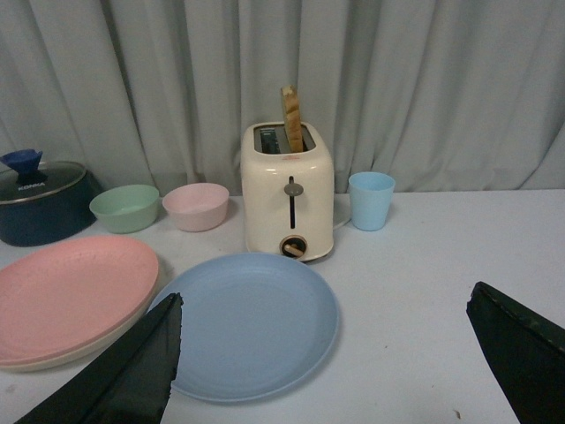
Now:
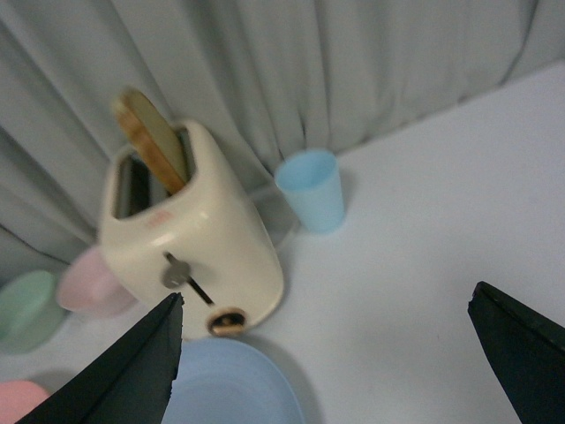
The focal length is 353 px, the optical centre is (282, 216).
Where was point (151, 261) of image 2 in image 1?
[279, 177]
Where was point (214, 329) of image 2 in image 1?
[286, 247]
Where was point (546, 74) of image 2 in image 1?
[550, 193]
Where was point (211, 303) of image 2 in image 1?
[293, 226]
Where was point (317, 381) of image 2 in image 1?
[344, 301]
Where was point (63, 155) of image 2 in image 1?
[217, 111]
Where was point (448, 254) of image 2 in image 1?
[451, 265]
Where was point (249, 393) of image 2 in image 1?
[295, 294]
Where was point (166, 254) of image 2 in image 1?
[290, 177]
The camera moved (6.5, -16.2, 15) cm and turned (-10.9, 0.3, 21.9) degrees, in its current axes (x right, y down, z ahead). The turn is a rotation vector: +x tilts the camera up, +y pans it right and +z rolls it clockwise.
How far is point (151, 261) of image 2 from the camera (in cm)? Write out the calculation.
Match in image 1: (279, 177)
Lens distortion: small
Corrected for the turn = (279, 177) rotated by (10.9, -0.3, -21.9) degrees = (249, 113)
Disparity in y = 113 - 261 = -148 px
Pixels from centre = 113 - 216 = -103 px
Depth = (focal length * move down - pixels from centre * move ahead) / disparity = (353 * (-16.2) - (-103) * 15) / (-148) = (-5718.6 - (-1545)) / (-148) = -4173.6 / (-148) = 28.2 cm
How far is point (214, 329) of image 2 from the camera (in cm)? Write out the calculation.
Match in image 1: (286, 247)
Lens distortion: small
Corrected for the turn = (286, 247) rotated by (10.9, -0.3, -21.9) degrees = (283, 178)
Disparity in y = 178 - 329 = -151 px
Pixels from centre = 178 - 216 = -38 px
Depth = (focal length * move down - pixels from centre * move ahead) / disparity = (353 * (-16.2) - (-38) * 15) / (-151) = (-5718.6 - (-570)) / (-151) = -5148.6 / (-151) = 34.1 cm
